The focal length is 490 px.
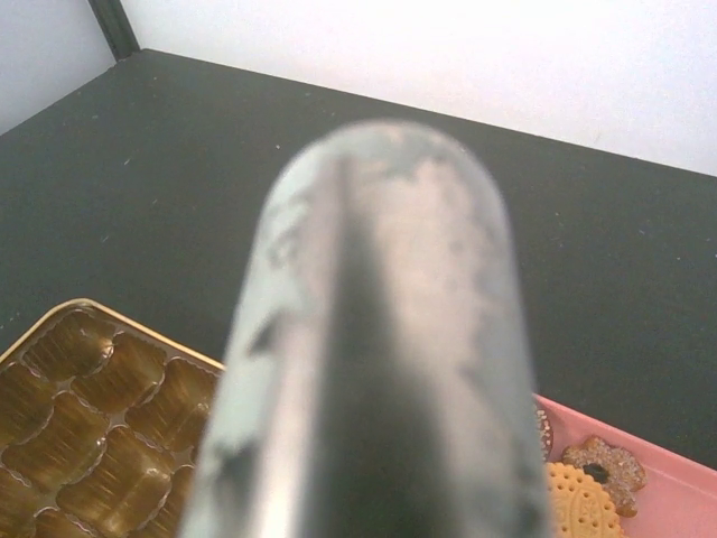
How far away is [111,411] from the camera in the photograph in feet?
0.877

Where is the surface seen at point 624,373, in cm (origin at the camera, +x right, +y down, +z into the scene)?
(15.5, 6.1, 28.6)

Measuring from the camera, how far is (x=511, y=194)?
39.7 cm

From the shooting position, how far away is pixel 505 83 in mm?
447

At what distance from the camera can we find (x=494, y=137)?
45.0 cm

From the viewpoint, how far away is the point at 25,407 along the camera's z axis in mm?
251

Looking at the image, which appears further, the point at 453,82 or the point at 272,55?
the point at 272,55

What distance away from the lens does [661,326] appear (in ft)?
1.000

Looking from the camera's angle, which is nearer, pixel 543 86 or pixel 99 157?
pixel 543 86

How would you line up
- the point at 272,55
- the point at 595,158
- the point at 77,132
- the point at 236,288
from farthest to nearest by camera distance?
1. the point at 272,55
2. the point at 77,132
3. the point at 595,158
4. the point at 236,288

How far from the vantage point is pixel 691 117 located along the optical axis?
1.271 ft

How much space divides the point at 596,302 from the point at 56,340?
0.326 meters

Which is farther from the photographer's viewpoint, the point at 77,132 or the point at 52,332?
the point at 77,132

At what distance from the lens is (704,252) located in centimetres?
34.0

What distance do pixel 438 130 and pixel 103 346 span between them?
0.343 m

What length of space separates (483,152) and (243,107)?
0.865 feet

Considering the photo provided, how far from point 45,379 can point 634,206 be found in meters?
0.414

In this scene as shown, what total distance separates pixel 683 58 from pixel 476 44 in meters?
0.161

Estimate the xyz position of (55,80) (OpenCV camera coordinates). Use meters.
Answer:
(-0.409, -0.255, 0.638)

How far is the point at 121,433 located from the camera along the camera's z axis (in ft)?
0.869

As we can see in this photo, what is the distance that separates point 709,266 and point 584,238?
80 millimetres

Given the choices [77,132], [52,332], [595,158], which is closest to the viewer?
[52,332]

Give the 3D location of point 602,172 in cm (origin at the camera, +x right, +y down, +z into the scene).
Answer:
(20.2, -8.0, 40.6)
